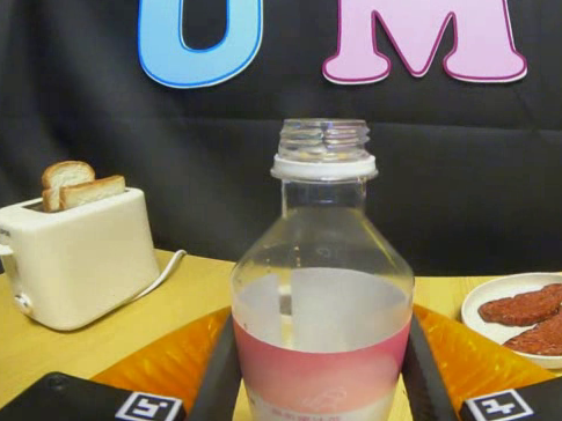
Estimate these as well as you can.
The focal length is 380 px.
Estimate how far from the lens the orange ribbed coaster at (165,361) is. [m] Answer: 0.11 metres
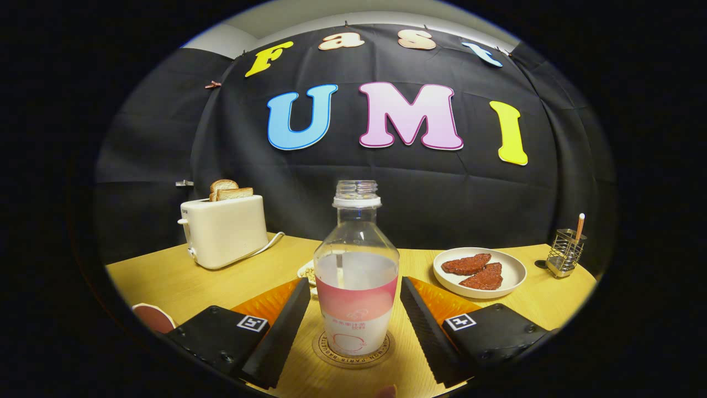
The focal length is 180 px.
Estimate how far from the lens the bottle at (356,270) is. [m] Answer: 0.10 metres
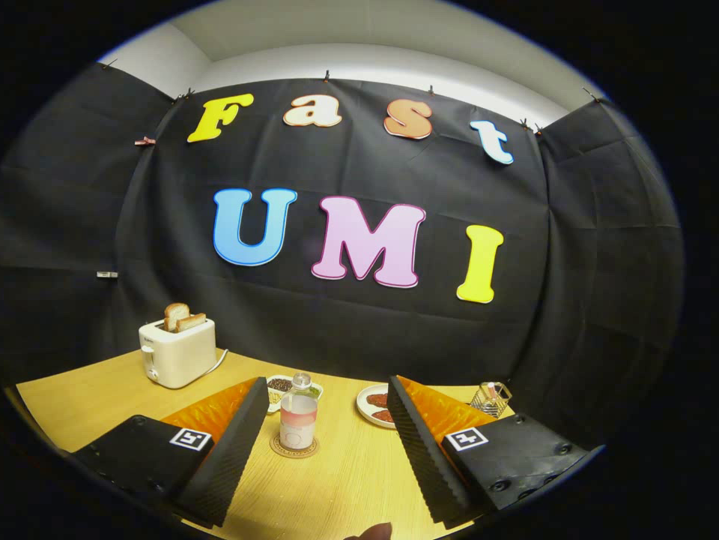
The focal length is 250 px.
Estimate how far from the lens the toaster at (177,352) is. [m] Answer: 0.41 metres
